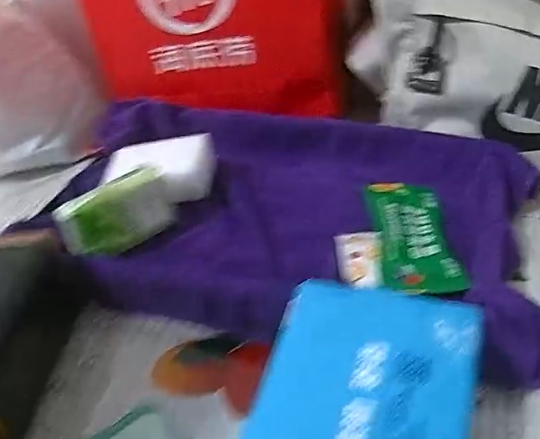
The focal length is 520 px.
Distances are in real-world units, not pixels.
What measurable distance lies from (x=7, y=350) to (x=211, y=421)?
0.387 ft

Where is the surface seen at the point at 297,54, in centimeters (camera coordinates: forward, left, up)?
(44.0, -2.5, 14.7)

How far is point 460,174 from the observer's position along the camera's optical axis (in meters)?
0.38

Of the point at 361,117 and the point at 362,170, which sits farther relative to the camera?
the point at 361,117

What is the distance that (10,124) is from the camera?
46.9 cm

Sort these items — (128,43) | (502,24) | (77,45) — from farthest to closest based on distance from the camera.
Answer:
(77,45), (128,43), (502,24)

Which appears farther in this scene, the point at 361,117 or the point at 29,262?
the point at 361,117

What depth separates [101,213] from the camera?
0.34 meters

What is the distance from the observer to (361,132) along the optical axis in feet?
1.38

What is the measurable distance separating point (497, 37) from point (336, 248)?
211 mm

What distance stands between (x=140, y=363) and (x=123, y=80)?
1.037 feet

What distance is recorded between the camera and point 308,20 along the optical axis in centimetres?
42.1

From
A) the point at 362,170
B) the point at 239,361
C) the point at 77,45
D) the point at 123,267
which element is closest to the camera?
the point at 239,361

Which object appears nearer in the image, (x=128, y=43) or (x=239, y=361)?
(x=239, y=361)

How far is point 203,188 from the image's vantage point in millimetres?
397

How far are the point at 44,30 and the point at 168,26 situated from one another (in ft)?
0.49

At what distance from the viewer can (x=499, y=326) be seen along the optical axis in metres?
0.24

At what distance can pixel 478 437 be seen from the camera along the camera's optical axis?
0.725 ft

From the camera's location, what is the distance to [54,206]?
1.300ft

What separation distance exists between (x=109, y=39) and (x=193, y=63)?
9.1cm

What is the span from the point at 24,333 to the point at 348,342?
0.589 ft

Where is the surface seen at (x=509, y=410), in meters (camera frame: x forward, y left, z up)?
(0.230, -0.125, -0.091)

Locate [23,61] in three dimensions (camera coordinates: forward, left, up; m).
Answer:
(0.457, 0.237, 0.169)
